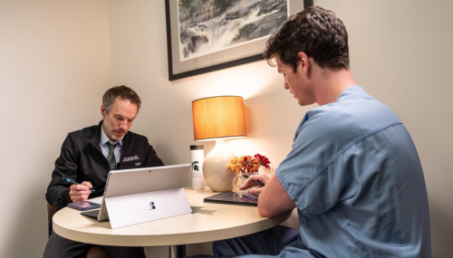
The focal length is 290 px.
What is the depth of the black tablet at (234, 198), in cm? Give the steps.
Edge pixels: (204, 198), (257, 202)
Physical size ≈ 24.2 cm
Size in pixels = √((257 − 204)² + (202 − 198)²) = 53 px
Distance from the camera = focal length × physical size / size in pixels = 290 × 24.2 / 53 = 132.4 cm
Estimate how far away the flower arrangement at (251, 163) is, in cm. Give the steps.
Edge pixels: (227, 166), (270, 161)
Physical size ≈ 22.8 cm
Size in pixels = √((270 − 227)² + (166 − 161)²) = 43 px
Distance from the camera = focal length × physical size / size in pixels = 290 × 22.8 / 43 = 153.8 cm
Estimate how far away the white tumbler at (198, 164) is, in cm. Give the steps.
Edge pixels: (196, 144), (199, 189)
Physical size ≈ 26.8 cm
Size in pixels = √((199 − 196)² + (189 − 144)²) = 45 px
Distance from the camera = focal length × physical size / size in pixels = 290 × 26.8 / 45 = 172.7 cm
